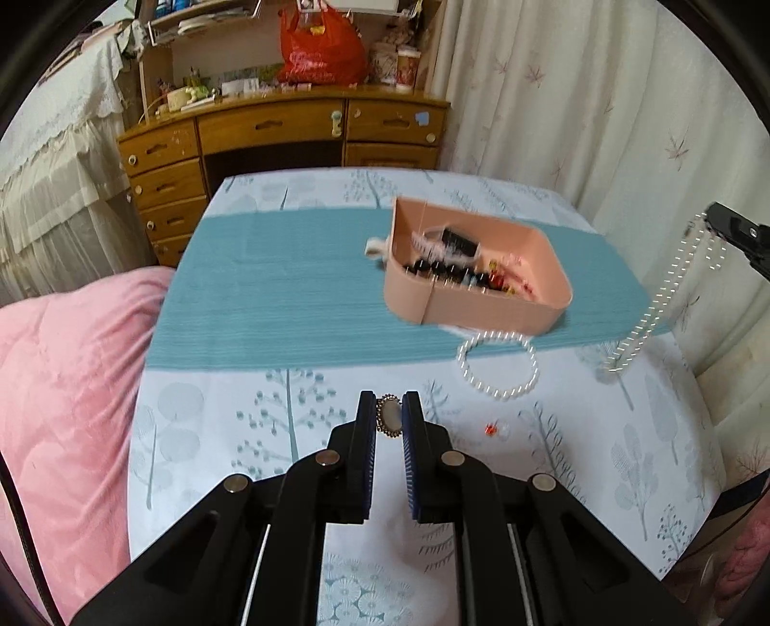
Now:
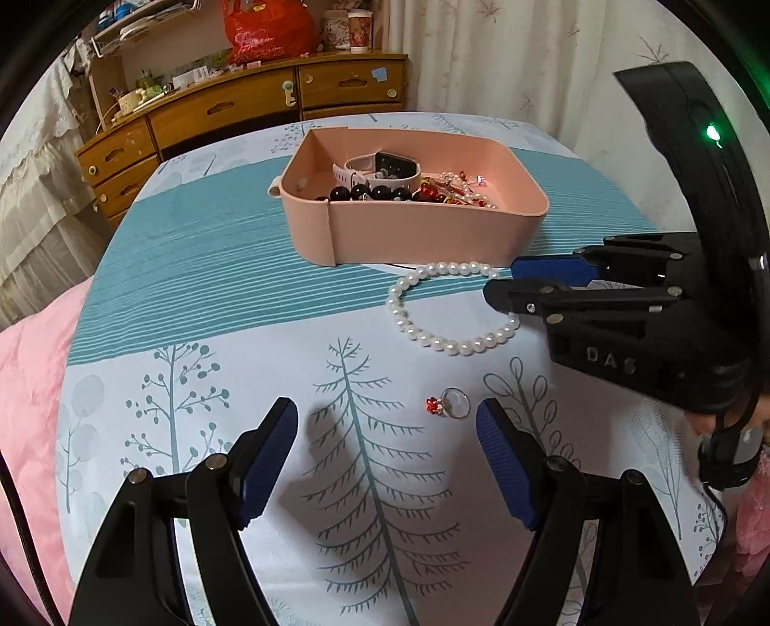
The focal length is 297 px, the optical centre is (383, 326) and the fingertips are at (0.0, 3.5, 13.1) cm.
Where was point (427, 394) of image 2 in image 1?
[485, 423]
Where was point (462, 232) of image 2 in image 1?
[512, 313]
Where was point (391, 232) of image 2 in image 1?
[466, 308]
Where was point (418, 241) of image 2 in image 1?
[482, 316]
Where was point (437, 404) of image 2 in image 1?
[492, 428]
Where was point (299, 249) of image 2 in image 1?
[392, 308]
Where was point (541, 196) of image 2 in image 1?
[568, 288]
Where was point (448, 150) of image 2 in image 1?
[500, 233]
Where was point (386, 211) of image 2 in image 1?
[469, 295]
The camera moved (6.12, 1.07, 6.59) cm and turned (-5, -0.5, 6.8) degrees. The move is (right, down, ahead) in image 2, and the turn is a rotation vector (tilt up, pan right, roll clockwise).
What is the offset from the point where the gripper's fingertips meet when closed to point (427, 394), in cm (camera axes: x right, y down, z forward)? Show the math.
Match in image 1: (485, 423)
Lens distortion: too large to triangulate
Depth by eye ~ 14.0 cm
Right of the camera ~ 2.2 cm
Down from the camera ~ 3.3 cm
From the fingertips = (right, down, depth) - fingertips = (2.2, 3.3, 14.0) - (0.0, 3.5, 13.1) = (2.2, -0.2, 0.9) cm
Would the fingertips close on that exact spot? maybe
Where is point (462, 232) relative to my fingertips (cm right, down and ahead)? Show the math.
Match in image 1: (512, 313)
Lens distortion: too large to triangulate
Depth by eye ~ 16.3 cm
Right of the camera ~ 4.7 cm
Down from the camera ~ -5.5 cm
From the fingertips = (right, down, depth) - fingertips = (4.7, -5.5, 16.3) - (0.0, 3.5, 13.1) = (4.7, -9.0, 3.2) cm
Would the fingertips close on that exact spot? no
